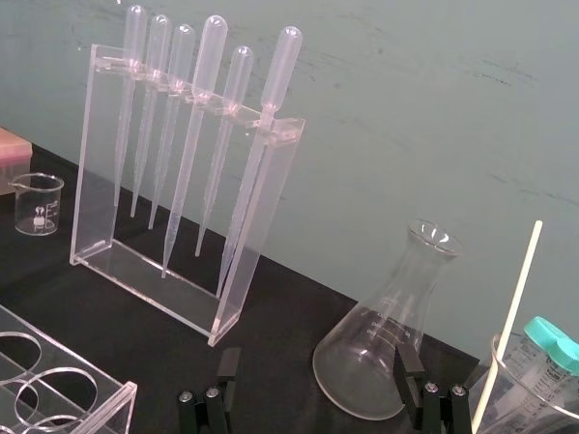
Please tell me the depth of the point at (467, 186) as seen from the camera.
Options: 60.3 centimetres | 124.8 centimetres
60.3 centimetres
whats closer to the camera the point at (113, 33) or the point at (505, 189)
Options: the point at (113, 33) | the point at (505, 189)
the point at (505, 189)
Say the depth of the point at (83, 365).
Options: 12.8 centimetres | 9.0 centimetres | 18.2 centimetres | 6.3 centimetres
18.2 centimetres
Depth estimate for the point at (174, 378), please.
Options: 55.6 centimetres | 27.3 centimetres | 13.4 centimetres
27.3 centimetres
